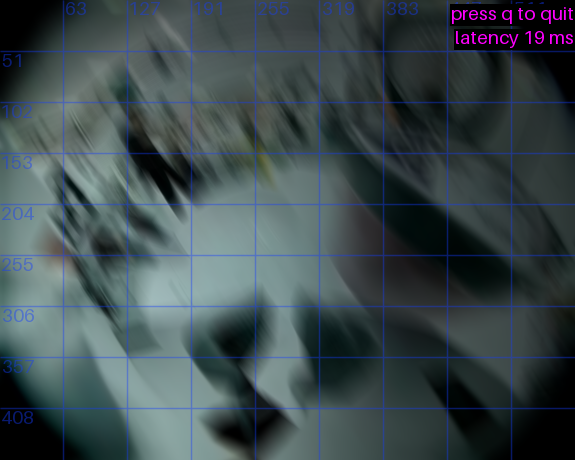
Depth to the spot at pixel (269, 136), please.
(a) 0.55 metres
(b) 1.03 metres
(b) 1.03 metres
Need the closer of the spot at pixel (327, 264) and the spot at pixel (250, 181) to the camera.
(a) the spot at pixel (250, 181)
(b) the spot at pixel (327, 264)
(a) the spot at pixel (250, 181)
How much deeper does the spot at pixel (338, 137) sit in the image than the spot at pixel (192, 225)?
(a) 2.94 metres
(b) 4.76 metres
(a) 2.94 metres
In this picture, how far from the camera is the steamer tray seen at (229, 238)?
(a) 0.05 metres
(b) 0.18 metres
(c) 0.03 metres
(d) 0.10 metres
(b) 0.18 metres
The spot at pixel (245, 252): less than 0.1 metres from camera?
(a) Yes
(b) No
(b) No
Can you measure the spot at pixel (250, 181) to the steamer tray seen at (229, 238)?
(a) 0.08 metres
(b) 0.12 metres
(a) 0.08 metres
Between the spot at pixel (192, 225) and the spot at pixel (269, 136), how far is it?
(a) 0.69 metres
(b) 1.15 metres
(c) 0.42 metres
(b) 1.15 metres
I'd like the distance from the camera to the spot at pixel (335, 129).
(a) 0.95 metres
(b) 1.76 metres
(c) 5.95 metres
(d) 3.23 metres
(d) 3.23 metres
